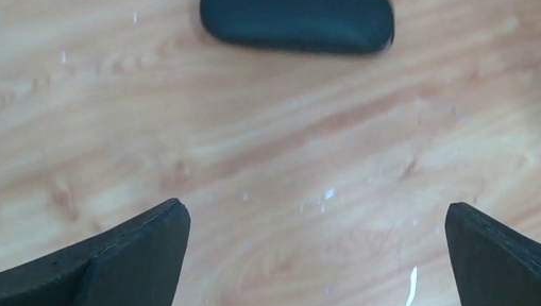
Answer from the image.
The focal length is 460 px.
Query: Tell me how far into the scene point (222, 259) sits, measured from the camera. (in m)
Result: Somewhere near 0.375 m.
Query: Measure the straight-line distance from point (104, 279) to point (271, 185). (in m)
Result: 0.291 m
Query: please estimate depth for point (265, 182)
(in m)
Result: I'd say 0.385 m.
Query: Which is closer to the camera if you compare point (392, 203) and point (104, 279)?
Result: Point (104, 279) sits closer.
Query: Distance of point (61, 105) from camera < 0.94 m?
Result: Yep.
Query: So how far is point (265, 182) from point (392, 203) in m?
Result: About 0.111 m apart.
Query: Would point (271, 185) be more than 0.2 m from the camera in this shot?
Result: Yep.
